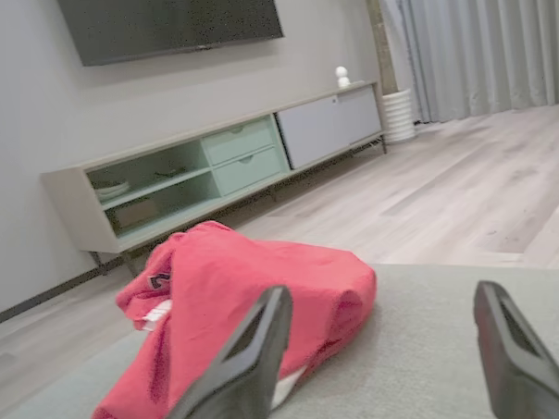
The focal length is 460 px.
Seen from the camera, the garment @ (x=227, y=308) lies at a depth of 0.35m.
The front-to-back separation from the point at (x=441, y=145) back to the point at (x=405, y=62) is 0.94m.
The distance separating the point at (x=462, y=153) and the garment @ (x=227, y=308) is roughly 2.47m.
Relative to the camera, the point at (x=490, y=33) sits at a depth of 3.35m.
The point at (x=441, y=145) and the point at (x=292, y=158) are 1.04m apart.
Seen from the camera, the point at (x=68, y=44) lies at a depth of 2.21m.
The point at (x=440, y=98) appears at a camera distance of 3.79m.
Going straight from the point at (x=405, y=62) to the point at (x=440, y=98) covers 0.41m.
